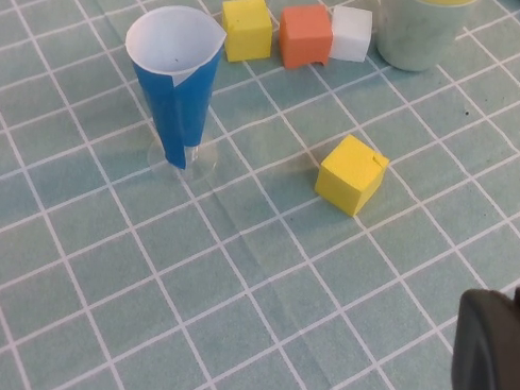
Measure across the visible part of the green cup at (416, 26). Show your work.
True size ~ 6.4 cm
Endpoints: (377, 15), (454, 37)
Size in pixels = sqrt((454 - 377)**2 + (37 - 15)**2) = 80 px
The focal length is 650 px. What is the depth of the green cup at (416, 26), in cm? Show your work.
Distance = focal length * true size / size in pixels = 650 * 6.4 / 80 = 52.0 cm
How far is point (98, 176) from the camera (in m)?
0.477
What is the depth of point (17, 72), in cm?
52.4
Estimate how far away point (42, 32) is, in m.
0.550
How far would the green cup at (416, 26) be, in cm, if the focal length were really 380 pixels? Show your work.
Distance = focal length * true size / size in pixels = 380 * 6.4 / 80 = 30.4 cm
